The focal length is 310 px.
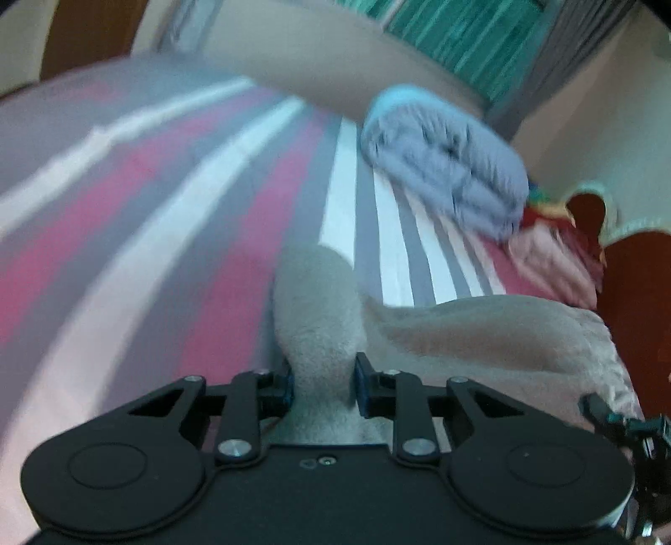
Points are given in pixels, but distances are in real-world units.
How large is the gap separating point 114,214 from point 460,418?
35.2 cm

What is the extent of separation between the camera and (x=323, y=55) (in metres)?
1.183

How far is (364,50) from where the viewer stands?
1170 mm

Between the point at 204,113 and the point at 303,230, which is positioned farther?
the point at 204,113

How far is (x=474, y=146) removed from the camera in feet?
2.329

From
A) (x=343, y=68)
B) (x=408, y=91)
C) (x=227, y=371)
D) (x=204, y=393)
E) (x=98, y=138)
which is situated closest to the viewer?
(x=204, y=393)

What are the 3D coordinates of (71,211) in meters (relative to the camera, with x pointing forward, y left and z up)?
(0.238, 0.269, 0.082)

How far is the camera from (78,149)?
0.950 feet

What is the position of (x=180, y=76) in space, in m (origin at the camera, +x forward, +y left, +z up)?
(0.626, 0.392, 0.576)

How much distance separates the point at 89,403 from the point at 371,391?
0.188 m

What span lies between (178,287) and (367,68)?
148.3 cm

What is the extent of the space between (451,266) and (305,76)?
1225 mm

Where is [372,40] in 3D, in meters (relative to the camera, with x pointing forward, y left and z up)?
(1.137, -0.228, 1.213)

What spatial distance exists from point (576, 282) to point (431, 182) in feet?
2.211

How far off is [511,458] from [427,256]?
0.562 metres

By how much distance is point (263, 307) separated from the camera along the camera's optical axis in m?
0.306

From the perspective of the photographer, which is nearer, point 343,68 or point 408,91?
point 408,91

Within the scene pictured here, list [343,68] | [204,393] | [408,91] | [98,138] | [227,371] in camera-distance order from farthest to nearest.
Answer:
[343,68] > [408,91] > [98,138] > [227,371] > [204,393]

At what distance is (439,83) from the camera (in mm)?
1279

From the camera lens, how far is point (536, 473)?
4.4cm

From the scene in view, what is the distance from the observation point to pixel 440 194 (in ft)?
2.651

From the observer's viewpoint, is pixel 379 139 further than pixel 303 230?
Yes

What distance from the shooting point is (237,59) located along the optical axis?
1.173 meters
